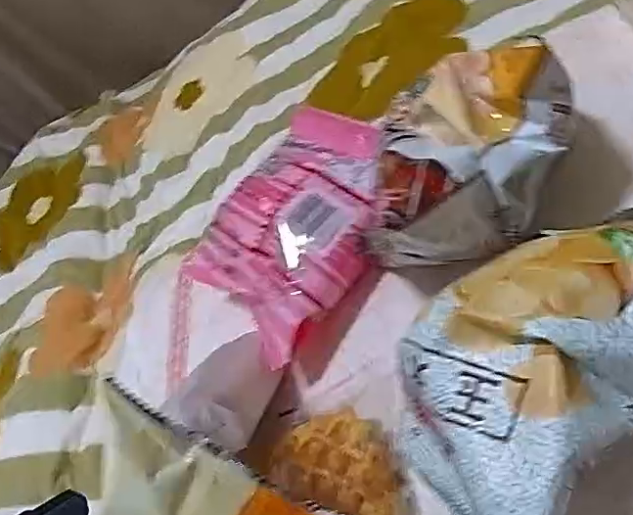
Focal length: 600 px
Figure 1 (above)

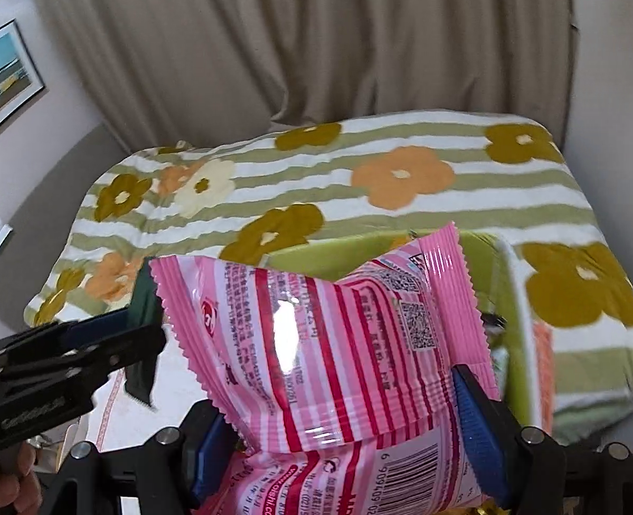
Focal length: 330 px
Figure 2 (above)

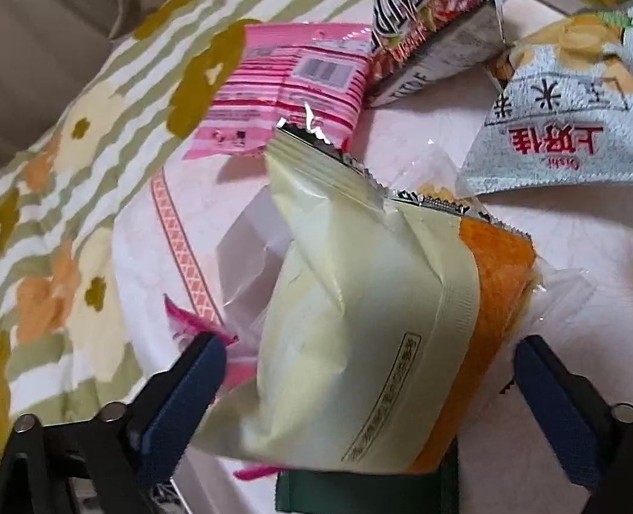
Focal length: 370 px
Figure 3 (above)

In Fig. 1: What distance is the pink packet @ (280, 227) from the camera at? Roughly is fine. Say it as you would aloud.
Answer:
Twelve inches
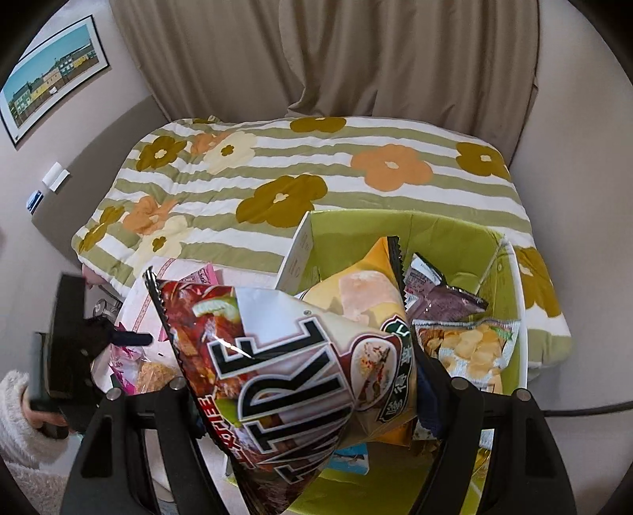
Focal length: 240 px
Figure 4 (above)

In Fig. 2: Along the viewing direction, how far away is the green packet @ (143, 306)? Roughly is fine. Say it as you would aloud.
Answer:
Seven inches
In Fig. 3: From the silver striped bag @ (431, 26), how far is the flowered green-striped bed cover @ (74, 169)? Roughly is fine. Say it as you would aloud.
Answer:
Thirty-six inches
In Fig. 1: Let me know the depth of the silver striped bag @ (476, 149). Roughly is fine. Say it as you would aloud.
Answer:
Eight inches
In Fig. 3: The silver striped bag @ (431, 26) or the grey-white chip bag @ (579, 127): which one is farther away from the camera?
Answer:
The silver striped bag
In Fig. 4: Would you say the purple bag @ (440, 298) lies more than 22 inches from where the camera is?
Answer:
No
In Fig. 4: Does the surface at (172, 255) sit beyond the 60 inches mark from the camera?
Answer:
No
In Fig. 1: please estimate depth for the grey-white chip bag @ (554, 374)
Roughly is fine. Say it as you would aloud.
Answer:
Six inches
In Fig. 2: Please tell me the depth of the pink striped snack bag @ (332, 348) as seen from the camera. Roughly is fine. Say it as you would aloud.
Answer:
Four inches
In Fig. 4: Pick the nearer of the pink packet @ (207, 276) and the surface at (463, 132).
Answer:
The pink packet @ (207, 276)
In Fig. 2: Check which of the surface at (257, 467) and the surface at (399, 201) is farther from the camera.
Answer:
The surface at (399, 201)
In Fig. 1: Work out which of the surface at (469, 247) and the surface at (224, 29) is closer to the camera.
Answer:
The surface at (469, 247)
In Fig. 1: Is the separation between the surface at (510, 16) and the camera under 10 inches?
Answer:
No
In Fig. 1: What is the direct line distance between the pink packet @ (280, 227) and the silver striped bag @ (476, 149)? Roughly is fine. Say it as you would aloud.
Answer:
Five inches
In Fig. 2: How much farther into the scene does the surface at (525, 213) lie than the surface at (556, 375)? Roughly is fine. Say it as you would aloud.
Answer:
Ten inches
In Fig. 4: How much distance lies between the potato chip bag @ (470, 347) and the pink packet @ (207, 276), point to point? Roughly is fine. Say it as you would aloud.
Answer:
Fifteen inches
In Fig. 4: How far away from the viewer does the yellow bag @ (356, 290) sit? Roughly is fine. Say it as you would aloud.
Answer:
Four inches
